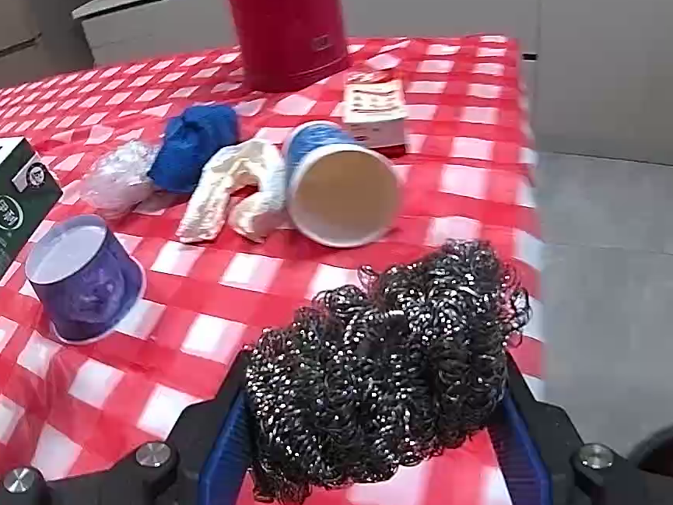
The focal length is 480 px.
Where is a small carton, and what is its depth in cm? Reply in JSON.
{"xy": [378, 111], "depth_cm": 38.3}
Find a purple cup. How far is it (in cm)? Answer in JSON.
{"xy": [86, 278], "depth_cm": 25.9}
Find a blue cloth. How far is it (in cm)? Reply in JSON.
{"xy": [195, 146], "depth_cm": 37.0}
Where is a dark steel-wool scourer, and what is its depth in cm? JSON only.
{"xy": [390, 364], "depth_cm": 9.1}
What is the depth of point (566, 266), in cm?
140.0
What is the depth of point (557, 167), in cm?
177.1
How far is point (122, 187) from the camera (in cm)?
34.8
